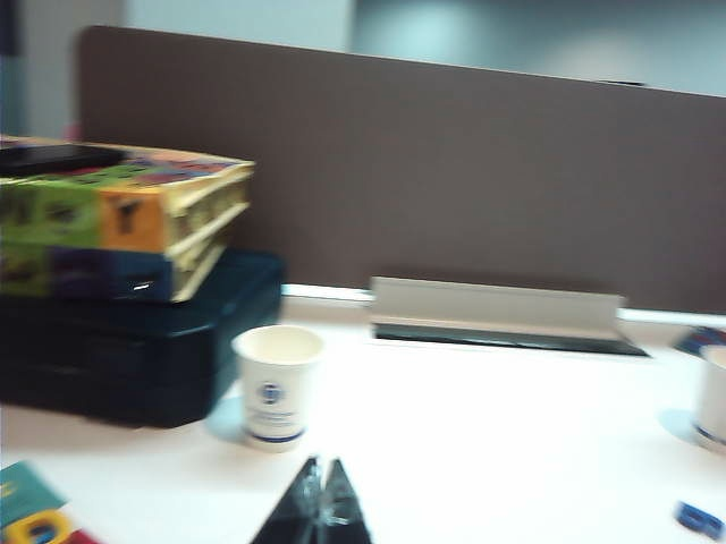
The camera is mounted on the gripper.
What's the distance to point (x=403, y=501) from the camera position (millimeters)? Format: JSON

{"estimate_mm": 382}

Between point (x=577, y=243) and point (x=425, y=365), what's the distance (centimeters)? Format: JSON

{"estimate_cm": 32.6}

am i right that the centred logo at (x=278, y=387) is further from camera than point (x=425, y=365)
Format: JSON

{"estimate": false}

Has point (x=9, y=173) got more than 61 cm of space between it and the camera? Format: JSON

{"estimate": false}

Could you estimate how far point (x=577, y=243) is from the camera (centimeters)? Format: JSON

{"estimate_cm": 75.9}

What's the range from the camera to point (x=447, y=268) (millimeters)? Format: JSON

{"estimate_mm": 760}

